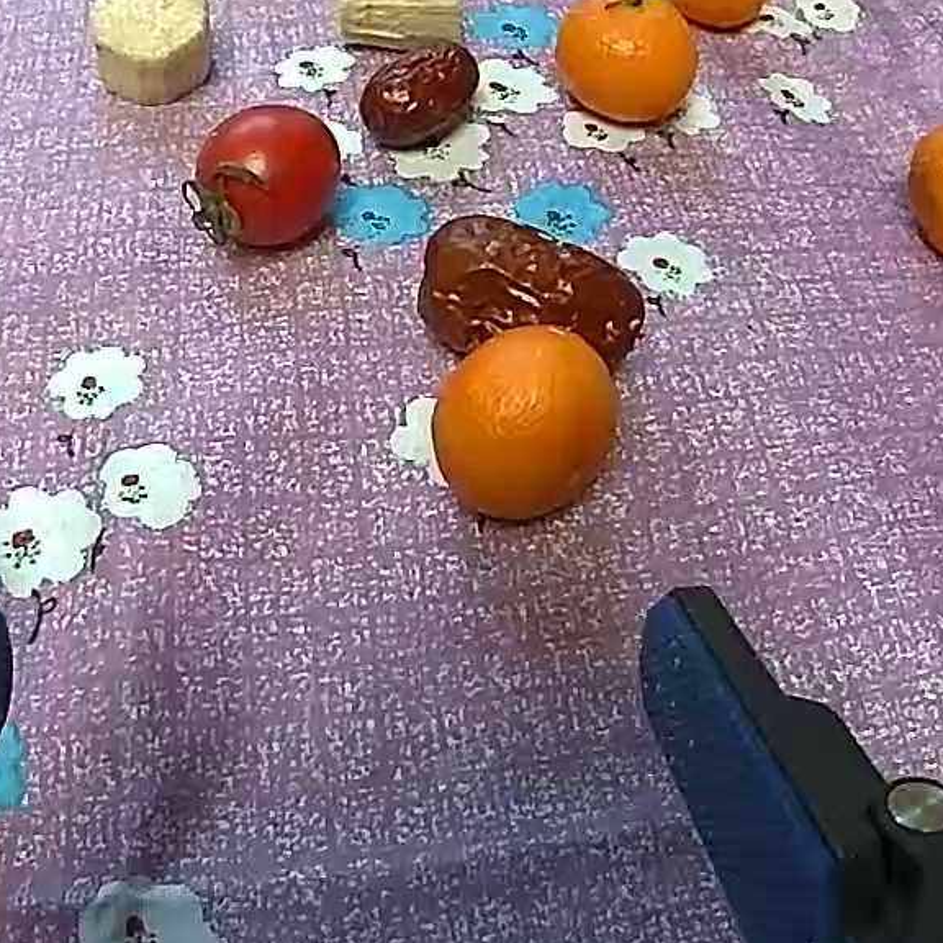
(1) Which half of the frame is the better place to drop a tool that must not touch the tomato at pixel 267,174, left or right?
Solution: right
(2) If a sideways scanning beam hits the big date at pixel 527,288 after the tomato at pixel 267,174, is it travelling toward the right or left?
Solution: right
(3) If objects in the photo were listed from top to bottom, which of the small date at pixel 418,92 or the big date at pixel 527,288 would come earlier?
Solution: the small date
(4) Sweeping your gaze up the frame from its lower edge, which would you notice first, the small date at pixel 418,92 or the big date at pixel 527,288?
Solution: the big date
